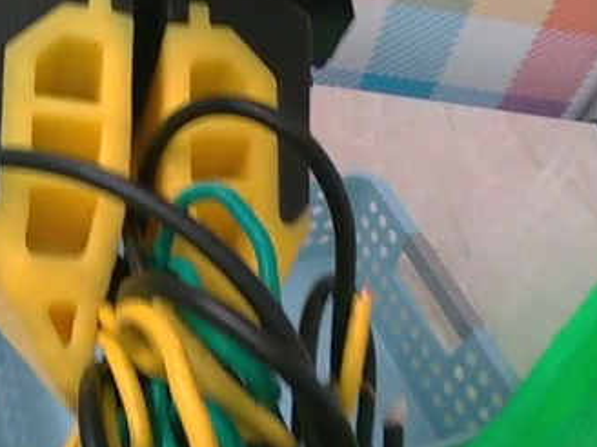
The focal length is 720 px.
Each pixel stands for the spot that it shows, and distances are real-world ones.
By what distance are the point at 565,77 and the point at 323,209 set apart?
1.531 feet

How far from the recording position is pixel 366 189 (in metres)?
0.515

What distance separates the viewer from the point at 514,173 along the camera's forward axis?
2.345ft

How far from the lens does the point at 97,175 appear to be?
0.096 meters

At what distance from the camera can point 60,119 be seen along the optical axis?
0.106m

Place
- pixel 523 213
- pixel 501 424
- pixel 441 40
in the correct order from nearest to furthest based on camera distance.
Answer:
pixel 501 424 < pixel 523 213 < pixel 441 40

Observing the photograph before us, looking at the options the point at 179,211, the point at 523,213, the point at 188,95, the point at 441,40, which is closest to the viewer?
the point at 179,211

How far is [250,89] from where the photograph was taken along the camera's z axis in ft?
0.399

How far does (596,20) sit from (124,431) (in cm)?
82.5

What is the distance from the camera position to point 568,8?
782 mm

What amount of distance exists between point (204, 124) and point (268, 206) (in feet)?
0.056

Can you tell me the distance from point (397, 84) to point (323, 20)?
2.242 ft

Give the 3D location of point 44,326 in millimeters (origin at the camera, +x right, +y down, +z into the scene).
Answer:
(-37, 15, 103)

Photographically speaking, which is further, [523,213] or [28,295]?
[523,213]

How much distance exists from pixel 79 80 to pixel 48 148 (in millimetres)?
14

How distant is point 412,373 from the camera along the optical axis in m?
0.487

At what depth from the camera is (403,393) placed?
488 millimetres

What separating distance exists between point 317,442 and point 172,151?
52mm

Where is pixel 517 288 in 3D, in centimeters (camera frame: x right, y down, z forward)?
(18.0, 5.3, 59.7)

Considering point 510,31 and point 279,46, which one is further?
point 510,31

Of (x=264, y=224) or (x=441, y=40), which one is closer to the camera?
(x=264, y=224)

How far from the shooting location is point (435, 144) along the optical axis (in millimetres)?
715

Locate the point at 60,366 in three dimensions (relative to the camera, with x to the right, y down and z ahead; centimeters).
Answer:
(-3.5, 2.1, 10.4)
